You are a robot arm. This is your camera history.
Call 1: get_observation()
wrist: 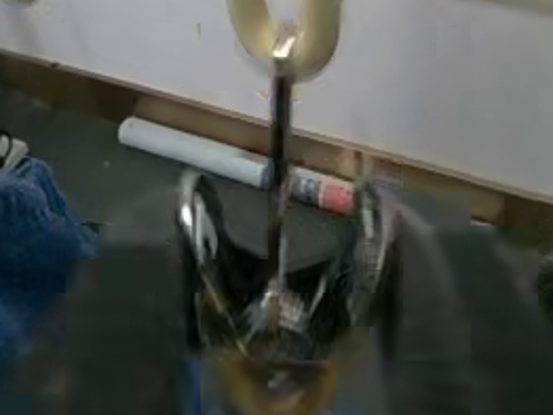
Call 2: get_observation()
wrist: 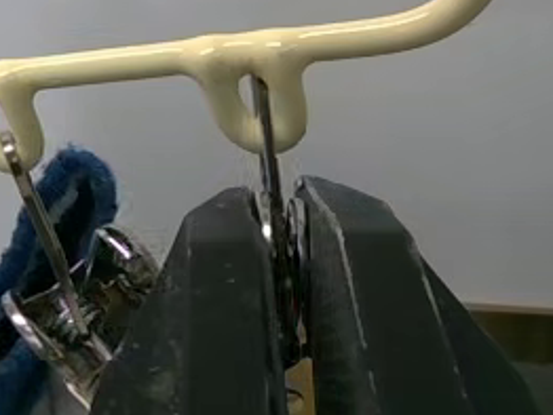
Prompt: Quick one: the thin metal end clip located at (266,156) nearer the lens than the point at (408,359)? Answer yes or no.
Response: no

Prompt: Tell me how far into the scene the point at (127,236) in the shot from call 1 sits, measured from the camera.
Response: 8.9 centimetres

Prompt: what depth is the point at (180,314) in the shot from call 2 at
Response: 7.4 centimetres

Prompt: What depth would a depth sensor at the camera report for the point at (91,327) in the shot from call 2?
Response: 12.4 centimetres

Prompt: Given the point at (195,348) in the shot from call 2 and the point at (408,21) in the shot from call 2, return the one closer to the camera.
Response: the point at (195,348) in the shot from call 2

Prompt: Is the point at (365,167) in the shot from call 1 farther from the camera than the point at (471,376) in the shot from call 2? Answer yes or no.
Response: yes

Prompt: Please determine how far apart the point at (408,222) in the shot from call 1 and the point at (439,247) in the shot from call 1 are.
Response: 0.5 centimetres

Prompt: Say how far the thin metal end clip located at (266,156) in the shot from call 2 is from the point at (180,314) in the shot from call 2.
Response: 4.4 centimetres

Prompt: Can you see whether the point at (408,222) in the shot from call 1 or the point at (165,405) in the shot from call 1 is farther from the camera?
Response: the point at (408,222) in the shot from call 1

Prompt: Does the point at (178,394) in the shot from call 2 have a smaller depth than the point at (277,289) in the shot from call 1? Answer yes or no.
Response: yes

